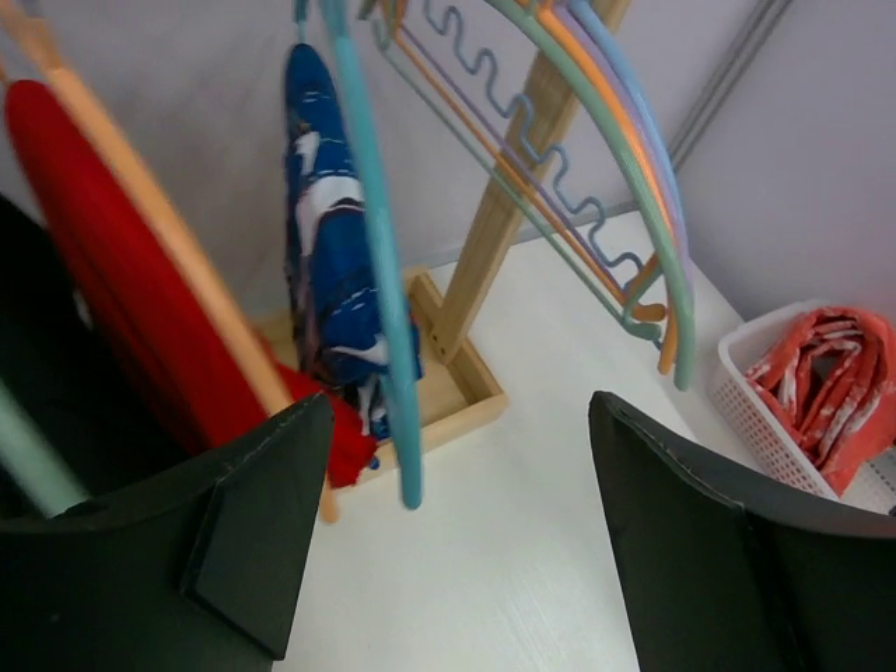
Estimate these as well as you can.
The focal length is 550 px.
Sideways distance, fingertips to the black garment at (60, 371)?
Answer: 201 millimeters left
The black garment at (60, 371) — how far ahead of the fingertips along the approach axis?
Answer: 79 millimeters
